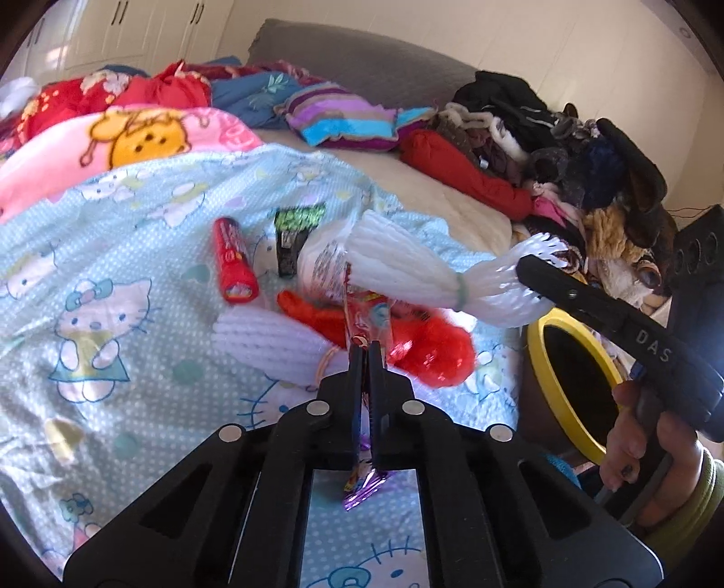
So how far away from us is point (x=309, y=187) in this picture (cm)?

41.2 cm

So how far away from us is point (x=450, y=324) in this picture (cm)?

18.6 cm

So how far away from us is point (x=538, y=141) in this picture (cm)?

78.8 cm

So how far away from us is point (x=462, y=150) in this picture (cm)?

81.1 cm

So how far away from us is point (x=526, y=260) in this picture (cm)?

14.1 cm

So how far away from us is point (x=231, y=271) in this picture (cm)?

21.3 cm

